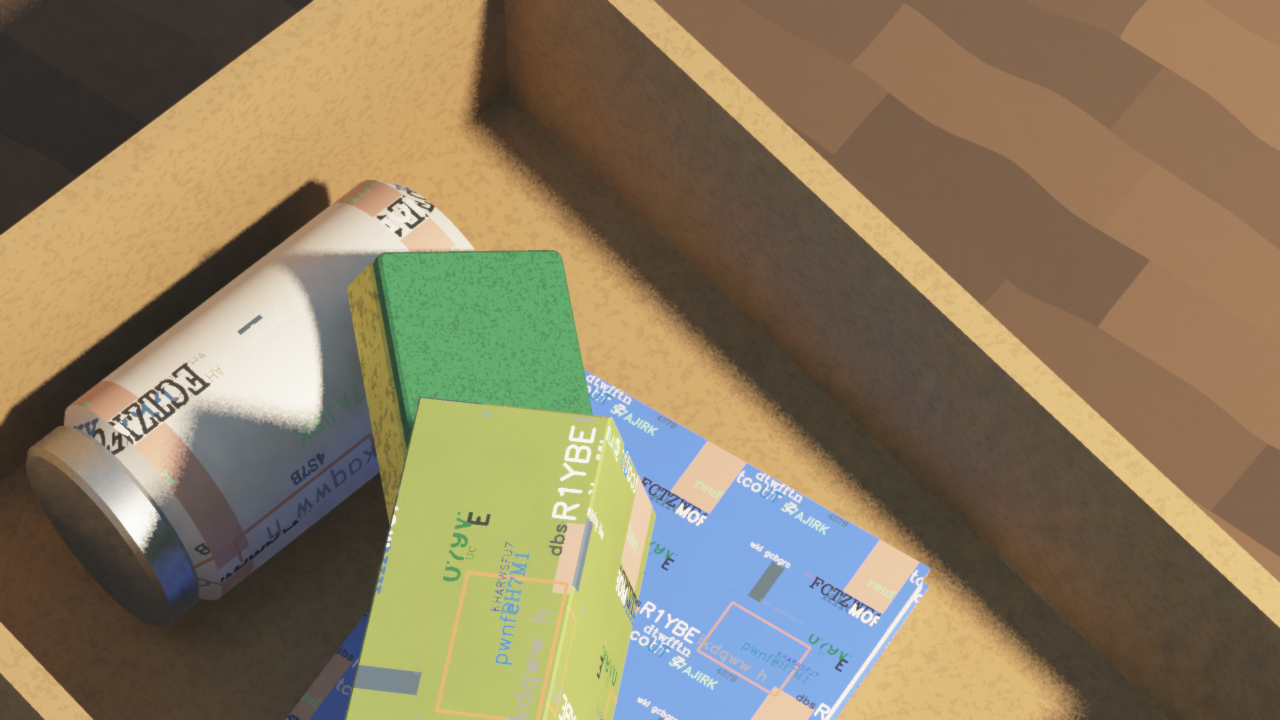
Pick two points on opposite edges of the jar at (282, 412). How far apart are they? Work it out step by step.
Physical span ≈ 7.6 cm
Endpoints: (199, 306), (348, 496)
Apparent span = √((348 - 199)² + (496 - 306)²) = 241 px
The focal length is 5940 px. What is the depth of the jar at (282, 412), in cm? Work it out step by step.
Depth = focal length × physical span / apparent span = 5940 × 7.6 / 241 = 187.3 cm
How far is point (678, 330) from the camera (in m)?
1.94
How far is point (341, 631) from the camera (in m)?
1.89
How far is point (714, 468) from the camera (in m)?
1.90
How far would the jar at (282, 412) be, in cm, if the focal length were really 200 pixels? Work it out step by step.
Depth = focal length × physical span / apparent span = 200 × 7.6 / 241 = 6.3 cm
